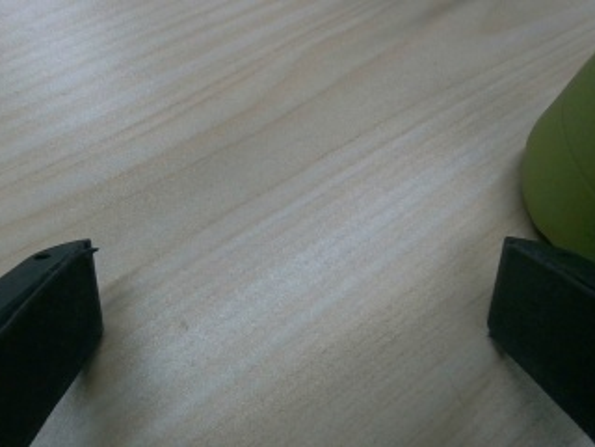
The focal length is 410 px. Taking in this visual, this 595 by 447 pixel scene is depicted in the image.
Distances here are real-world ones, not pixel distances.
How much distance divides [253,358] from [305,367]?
0.012 metres

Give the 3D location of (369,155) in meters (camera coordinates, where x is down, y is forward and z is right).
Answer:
(-0.020, 0.124, 0.021)

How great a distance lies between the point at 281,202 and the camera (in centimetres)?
11.4

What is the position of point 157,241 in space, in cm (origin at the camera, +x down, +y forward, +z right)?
(0.5, 10.5, -3.7)

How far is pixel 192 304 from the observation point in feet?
0.322

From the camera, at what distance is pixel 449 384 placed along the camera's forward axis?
95 millimetres

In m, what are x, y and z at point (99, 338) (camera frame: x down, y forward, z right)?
(0.026, 0.089, -0.045)

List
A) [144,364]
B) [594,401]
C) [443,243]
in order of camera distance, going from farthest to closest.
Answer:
[443,243]
[144,364]
[594,401]

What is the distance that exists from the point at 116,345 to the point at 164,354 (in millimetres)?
12

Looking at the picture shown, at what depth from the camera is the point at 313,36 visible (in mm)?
147

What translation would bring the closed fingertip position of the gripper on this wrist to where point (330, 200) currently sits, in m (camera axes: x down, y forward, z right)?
(-0.014, 0.001, 0.009)

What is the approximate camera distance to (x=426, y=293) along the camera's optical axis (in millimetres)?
105

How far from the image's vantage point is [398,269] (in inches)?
4.22

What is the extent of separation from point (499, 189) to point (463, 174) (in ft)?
0.034

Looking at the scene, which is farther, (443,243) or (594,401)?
(443,243)

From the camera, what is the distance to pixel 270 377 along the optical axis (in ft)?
0.301

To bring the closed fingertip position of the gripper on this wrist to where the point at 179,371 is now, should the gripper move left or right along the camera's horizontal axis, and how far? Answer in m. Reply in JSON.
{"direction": "left", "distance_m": 0.027}

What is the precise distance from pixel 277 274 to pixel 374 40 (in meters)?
0.097

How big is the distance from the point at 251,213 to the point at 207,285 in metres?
0.024

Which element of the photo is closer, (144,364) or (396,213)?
(144,364)

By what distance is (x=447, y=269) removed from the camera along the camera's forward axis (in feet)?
0.355

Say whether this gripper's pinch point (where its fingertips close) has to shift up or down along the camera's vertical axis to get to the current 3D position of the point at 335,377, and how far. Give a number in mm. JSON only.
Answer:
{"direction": "down", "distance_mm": 28}

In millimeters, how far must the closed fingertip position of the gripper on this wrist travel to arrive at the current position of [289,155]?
29

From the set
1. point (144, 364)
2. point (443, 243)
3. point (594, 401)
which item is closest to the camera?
point (594, 401)

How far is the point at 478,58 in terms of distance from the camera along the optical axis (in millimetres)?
147

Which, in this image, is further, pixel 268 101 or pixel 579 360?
pixel 268 101

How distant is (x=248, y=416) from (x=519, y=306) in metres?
0.060
